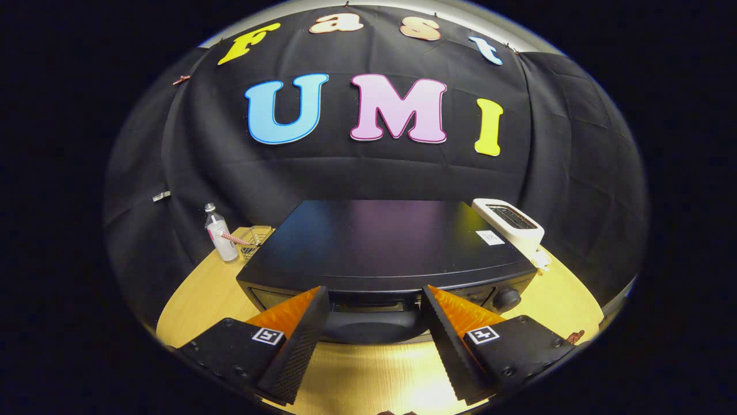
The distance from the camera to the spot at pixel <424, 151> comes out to 65.2 centimeters.
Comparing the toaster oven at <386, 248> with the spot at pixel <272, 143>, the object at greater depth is the spot at pixel <272, 143>.
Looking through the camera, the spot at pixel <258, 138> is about 53.8 centimeters away.
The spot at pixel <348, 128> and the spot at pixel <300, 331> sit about 65.8 centimeters from each other.
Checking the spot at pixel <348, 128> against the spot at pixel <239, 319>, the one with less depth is the spot at pixel <239, 319>.
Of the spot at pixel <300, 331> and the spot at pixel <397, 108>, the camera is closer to the spot at pixel <300, 331>.
